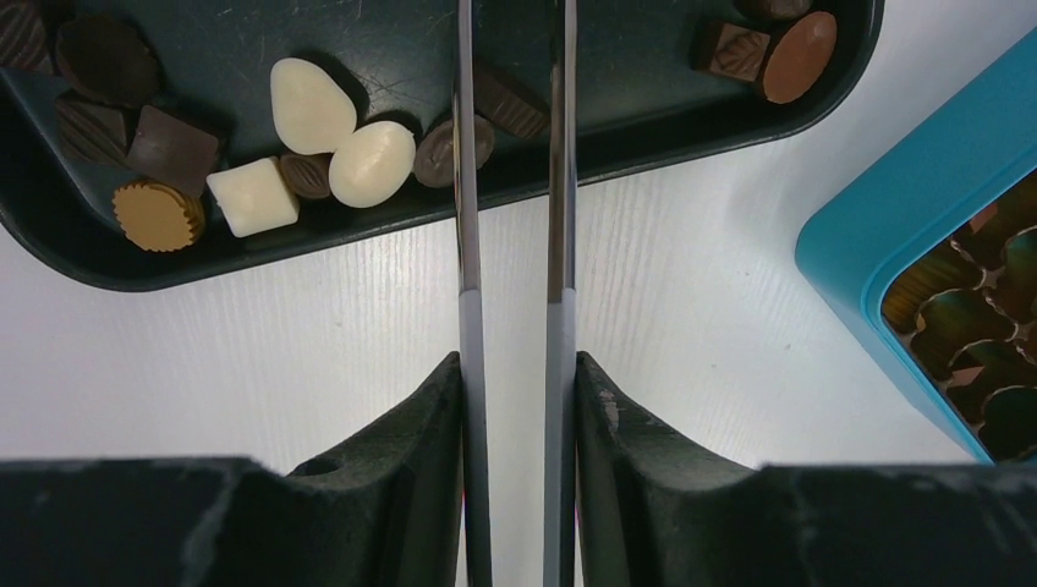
Q1. Which has the larger distance to the camera, the black tray at column 668, row 115 or the dark chocolate at column 105, row 61?
A1. My answer is the black tray.

Q2. What's the z-distance of the white block at column 257, row 202 from the camera in cm?
A2. The white block at column 257, row 202 sits about 20.9 cm away.

Q3. how wide the white block at column 257, row 202 is in cm?
A3. Just about 2.7 cm.

